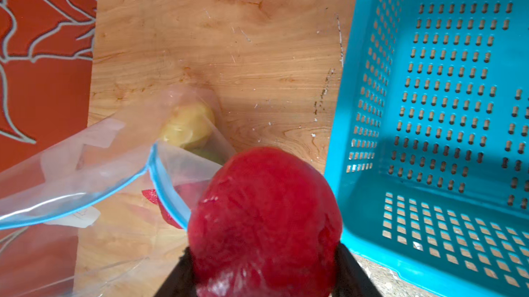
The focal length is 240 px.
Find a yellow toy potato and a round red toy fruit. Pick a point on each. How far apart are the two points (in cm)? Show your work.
Yellow toy potato: at (188, 127), depth ~ 34.0 cm
Round red toy fruit: at (262, 227), depth ~ 7.5 cm
Difference across the image ~ 11.1 cm
Depth difference = 34.0 - 7.5 = 26.5 cm
Straight-line distance = sqrt(difference across the image**2 + depth difference**2) = sqrt(11.1**2 + 26.5**2) = 28.7 cm
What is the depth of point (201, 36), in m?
0.405
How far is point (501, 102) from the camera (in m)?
0.228
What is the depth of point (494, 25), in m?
0.236
